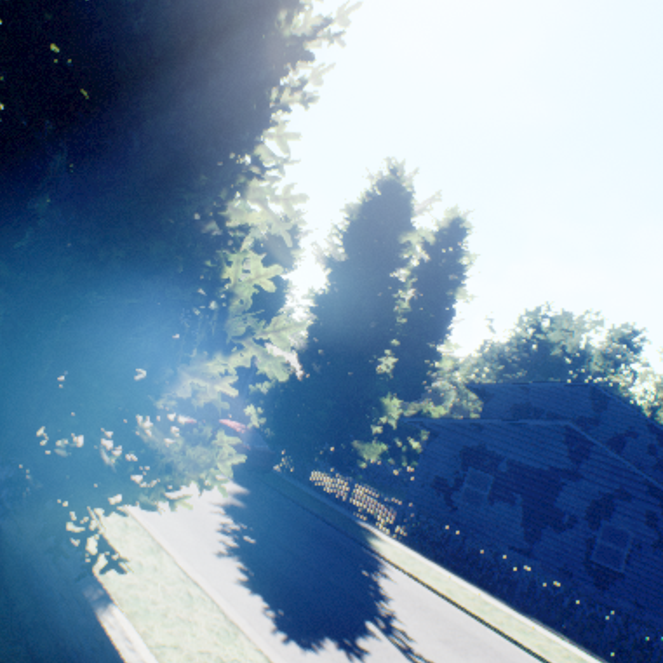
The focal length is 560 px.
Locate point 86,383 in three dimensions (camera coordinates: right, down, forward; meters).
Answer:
(-2.67, 0.56, 5.73)

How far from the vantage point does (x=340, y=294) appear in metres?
25.7

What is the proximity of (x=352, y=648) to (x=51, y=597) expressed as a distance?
5.58 m

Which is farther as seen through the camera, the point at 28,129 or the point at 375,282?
the point at 375,282

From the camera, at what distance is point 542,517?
23681mm

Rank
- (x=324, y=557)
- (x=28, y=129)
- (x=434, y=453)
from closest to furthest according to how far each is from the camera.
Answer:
(x=28, y=129) < (x=324, y=557) < (x=434, y=453)

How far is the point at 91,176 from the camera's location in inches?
245

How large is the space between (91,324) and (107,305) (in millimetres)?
514

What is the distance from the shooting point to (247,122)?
8.07 m

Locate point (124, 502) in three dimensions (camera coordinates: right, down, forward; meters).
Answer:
(-2.99, 2.44, 7.72)

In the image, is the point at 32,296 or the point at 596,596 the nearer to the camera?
the point at 32,296

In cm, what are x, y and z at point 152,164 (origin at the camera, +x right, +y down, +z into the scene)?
(-224, -208, 661)

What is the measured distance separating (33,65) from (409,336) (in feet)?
158

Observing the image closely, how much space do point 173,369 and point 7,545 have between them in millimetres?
4004

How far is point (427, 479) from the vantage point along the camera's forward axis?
2561cm

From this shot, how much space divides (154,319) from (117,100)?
2.91 meters

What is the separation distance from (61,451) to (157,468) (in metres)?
2.45

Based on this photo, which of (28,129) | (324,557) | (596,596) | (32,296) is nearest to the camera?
(28,129)

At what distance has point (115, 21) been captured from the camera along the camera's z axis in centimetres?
645

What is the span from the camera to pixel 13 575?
23.9 feet

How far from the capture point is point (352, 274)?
26.7m

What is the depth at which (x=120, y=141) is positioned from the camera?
7481 mm

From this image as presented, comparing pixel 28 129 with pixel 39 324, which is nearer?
pixel 28 129
